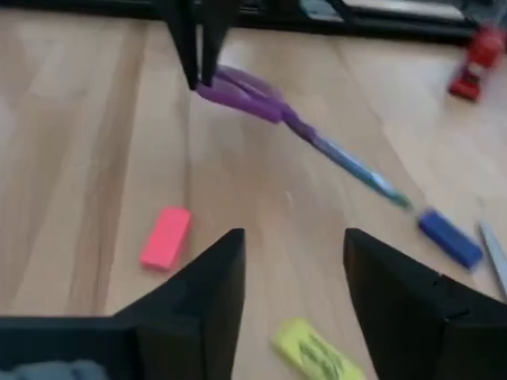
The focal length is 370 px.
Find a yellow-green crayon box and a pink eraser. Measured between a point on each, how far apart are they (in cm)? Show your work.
Yellow-green crayon box: pixel (323, 363), depth ≈ 18.5 cm
Pink eraser: pixel (159, 256), depth ≈ 21.7 cm
Offset in the image plane ≈ 10.4 cm
Depth offset = 21.7 - 18.5 = 3.2 cm
Distance = √(offset in the image plane² + depth offset²) = √(10.4² + 3.2²) = 10.9 cm
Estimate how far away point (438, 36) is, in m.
0.535
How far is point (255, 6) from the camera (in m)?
0.482
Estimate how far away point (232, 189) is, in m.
0.272
